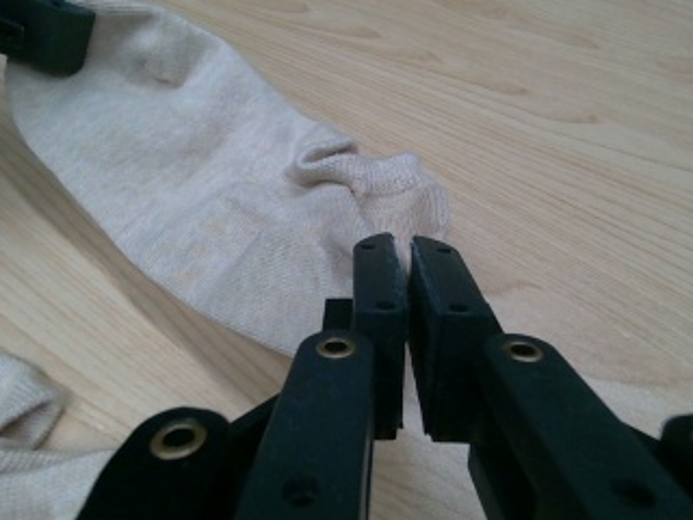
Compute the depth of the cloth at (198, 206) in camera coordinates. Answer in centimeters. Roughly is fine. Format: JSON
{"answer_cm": 13}
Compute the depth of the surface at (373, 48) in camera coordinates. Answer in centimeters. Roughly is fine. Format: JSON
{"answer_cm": 24}
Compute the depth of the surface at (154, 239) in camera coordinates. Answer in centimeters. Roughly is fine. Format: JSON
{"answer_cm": 13}
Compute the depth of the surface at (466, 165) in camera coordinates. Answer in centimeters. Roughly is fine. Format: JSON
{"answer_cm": 18}
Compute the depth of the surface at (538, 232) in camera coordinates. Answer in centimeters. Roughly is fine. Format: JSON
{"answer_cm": 16}
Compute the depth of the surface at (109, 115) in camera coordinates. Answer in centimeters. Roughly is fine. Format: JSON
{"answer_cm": 17}
